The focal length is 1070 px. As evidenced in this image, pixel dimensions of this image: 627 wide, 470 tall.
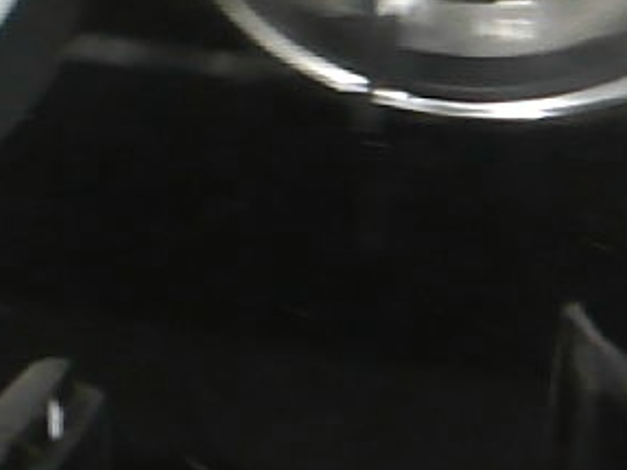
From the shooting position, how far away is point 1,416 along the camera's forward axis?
9.8 centimetres

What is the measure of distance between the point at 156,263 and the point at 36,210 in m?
0.036

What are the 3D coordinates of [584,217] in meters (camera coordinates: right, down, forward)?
(0.068, -0.005, 0.272)

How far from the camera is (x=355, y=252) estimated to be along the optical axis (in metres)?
0.271

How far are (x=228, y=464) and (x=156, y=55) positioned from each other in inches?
4.62

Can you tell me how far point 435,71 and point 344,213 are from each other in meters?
0.045

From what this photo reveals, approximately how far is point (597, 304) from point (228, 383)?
0.295 ft

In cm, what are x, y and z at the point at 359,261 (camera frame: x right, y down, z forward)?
(1.1, 0.6, 26.9)

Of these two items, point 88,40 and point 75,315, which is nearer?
point 75,315

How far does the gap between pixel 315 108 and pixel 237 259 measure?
4.9 cm

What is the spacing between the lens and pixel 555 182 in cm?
27.6

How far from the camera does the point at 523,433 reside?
0.248 meters

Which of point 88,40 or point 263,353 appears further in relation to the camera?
point 88,40

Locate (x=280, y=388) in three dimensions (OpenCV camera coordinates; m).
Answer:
(-0.008, 0.036, 0.256)

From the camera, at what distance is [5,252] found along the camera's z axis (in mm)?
276

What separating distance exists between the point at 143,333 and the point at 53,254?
0.107 ft

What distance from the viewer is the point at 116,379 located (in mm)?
259

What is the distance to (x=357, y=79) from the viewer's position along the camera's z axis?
288 millimetres

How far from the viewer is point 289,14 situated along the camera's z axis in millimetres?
294

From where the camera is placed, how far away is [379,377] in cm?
25.6
